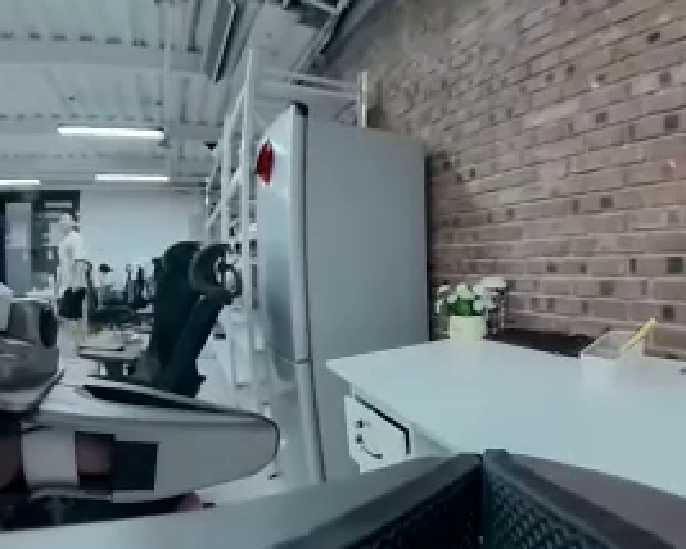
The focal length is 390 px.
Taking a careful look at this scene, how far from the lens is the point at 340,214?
1.352 metres

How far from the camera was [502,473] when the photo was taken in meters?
0.086

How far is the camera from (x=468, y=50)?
1.298m

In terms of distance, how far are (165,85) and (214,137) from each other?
1.028 meters

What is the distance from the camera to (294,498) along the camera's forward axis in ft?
0.277

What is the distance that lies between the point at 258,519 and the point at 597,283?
3.387ft

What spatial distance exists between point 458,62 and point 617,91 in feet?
2.443

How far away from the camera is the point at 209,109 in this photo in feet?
14.725

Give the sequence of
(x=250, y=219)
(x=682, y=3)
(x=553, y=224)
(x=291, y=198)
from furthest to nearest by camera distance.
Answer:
(x=250, y=219), (x=291, y=198), (x=553, y=224), (x=682, y=3)

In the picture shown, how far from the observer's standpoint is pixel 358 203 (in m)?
1.376

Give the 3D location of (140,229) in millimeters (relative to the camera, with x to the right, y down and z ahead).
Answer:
(-2464, -515, 4804)

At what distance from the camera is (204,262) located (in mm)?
1300

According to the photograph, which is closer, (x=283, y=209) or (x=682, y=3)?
(x=682, y=3)

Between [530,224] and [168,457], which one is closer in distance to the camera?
[168,457]

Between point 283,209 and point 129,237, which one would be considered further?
point 129,237

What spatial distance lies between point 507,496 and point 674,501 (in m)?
0.040

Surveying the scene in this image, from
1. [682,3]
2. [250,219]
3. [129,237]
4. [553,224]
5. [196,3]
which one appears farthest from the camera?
[129,237]

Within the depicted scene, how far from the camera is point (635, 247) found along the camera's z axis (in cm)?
75.0

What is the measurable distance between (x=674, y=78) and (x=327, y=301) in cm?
120.4

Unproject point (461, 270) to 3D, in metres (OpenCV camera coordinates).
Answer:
(0.431, -0.013, 1.399)

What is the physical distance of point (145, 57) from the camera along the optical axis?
3.225 meters

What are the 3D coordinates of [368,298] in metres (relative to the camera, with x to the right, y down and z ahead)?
(0.088, 0.087, 1.400)

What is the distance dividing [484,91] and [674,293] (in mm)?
950
